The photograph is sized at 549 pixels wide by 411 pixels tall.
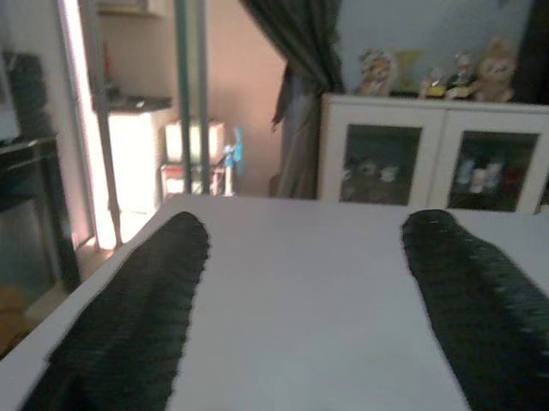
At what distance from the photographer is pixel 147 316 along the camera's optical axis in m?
0.065

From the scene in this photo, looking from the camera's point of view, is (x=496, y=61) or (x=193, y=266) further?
(x=496, y=61)

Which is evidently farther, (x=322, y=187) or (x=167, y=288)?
(x=322, y=187)

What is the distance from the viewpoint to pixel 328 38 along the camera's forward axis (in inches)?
47.34

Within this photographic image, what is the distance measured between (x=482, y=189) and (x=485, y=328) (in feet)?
3.994

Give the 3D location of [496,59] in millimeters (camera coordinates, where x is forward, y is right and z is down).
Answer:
(1173, 735, -490)

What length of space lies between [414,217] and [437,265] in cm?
1.7

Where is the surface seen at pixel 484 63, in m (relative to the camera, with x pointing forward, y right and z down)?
(1.186, 0.703, -0.481)

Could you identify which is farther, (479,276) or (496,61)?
(496,61)

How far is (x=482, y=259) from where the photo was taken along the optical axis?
7.2 cm

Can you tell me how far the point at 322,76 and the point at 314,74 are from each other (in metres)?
0.030

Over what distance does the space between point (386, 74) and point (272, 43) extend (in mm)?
409

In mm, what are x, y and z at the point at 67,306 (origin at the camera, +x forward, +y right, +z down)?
(346, -211, 102)

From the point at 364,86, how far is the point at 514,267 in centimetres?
125.3

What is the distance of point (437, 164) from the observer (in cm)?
107.0

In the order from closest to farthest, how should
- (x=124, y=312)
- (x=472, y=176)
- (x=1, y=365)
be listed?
(x=124, y=312), (x=1, y=365), (x=472, y=176)

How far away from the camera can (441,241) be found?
0.085 meters

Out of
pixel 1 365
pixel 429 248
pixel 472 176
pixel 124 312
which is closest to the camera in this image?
pixel 124 312

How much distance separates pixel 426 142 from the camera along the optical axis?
104.6 cm

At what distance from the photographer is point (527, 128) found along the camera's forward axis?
1011 millimetres

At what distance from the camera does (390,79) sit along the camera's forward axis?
3.958 ft

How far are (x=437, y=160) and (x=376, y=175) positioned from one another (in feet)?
0.618

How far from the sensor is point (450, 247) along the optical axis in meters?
0.081
